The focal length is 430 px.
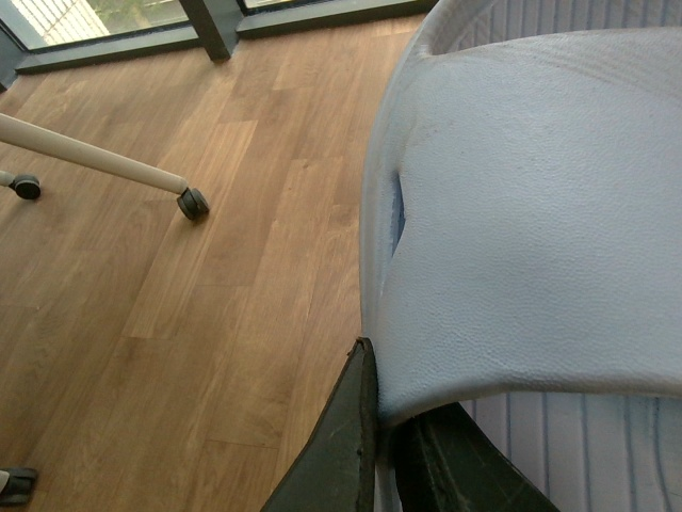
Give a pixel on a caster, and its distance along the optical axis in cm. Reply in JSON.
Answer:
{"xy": [193, 204], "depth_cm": 80.2}

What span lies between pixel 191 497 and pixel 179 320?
0.894 feet

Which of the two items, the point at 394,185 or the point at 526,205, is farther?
the point at 394,185

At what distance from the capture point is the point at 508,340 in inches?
2.49

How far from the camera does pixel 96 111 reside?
46.32 inches

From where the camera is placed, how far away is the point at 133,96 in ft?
3.841

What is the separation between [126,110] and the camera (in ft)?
3.732

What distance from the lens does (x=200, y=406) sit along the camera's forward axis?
611 mm

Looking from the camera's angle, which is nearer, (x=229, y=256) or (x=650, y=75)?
(x=650, y=75)

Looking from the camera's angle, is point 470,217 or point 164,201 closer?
point 470,217

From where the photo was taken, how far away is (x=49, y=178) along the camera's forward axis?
1.056 meters

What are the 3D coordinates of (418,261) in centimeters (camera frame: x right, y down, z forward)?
(1.4, 0.0, 7.7)

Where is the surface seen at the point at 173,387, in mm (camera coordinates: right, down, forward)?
(-253, 189, 640)

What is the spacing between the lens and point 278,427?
0.564 meters

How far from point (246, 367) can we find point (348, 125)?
0.524m

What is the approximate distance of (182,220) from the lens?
0.842 meters

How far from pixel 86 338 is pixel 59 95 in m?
0.944

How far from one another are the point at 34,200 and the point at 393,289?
120.8cm
